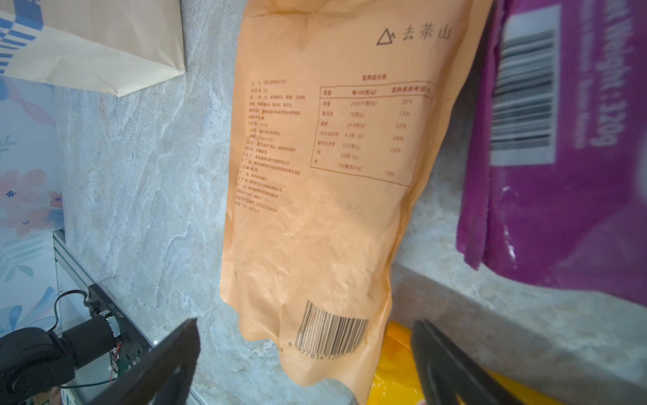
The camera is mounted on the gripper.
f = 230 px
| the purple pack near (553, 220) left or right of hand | right |
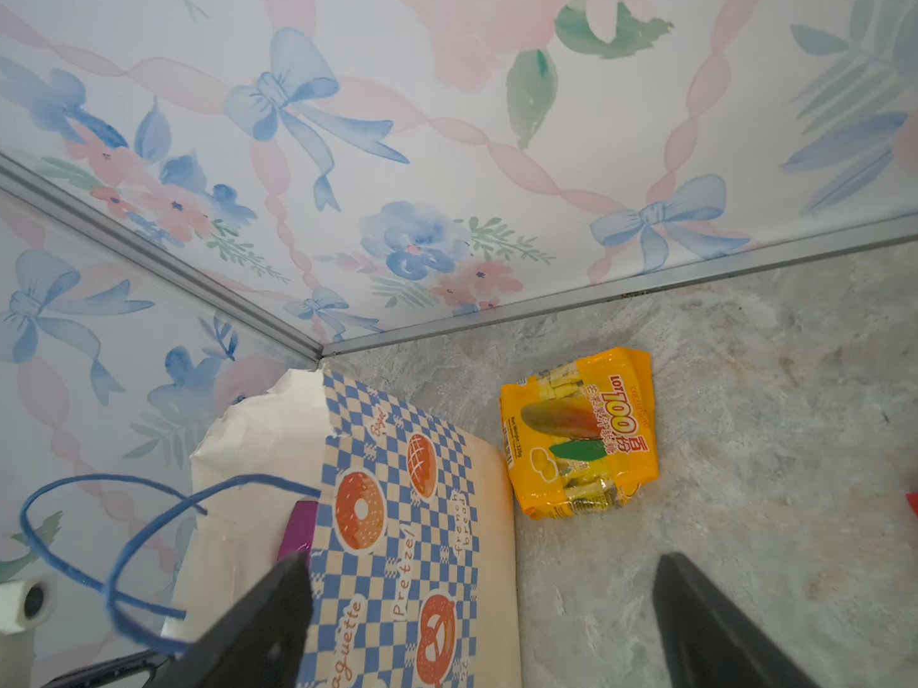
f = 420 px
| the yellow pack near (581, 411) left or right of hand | right |
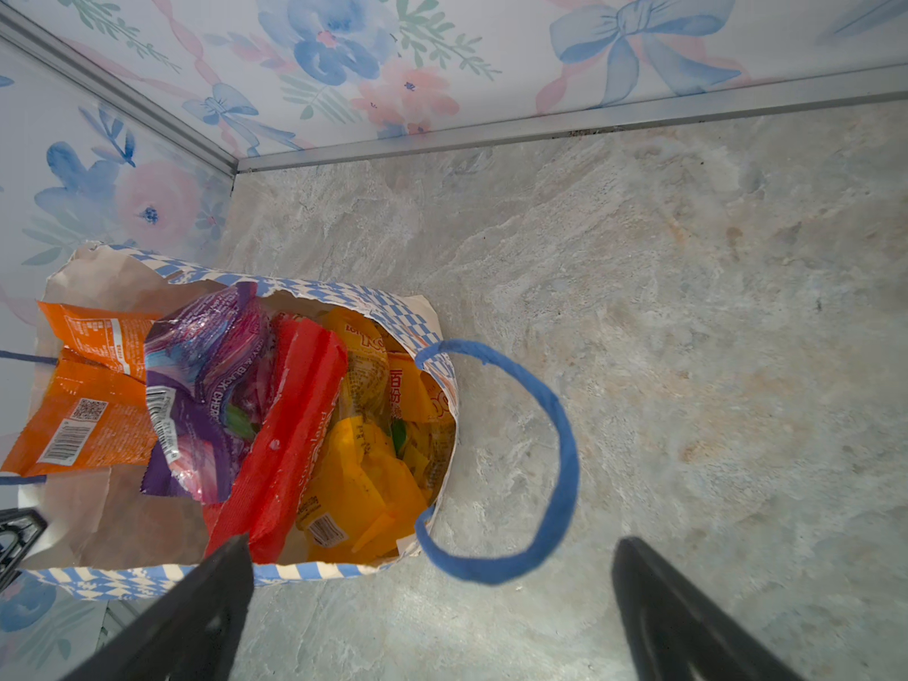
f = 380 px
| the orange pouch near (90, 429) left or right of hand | left |
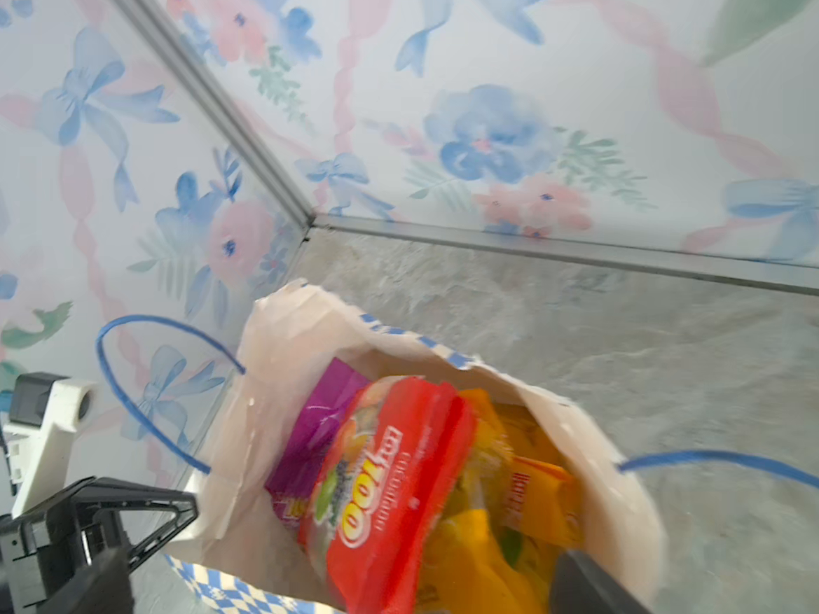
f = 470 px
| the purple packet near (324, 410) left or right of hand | left |
